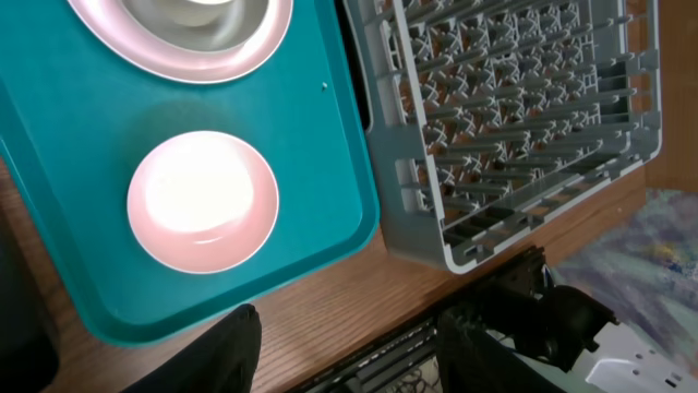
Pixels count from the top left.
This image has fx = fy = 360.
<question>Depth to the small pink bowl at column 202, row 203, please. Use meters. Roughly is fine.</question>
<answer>0.33 meters.</answer>
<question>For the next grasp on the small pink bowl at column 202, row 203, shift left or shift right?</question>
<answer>Left.</answer>
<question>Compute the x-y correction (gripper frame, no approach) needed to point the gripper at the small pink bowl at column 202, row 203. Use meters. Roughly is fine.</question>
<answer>Left by 0.14 meters, down by 0.08 meters.</answer>
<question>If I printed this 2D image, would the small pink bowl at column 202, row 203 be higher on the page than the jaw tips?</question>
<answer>Yes.</answer>
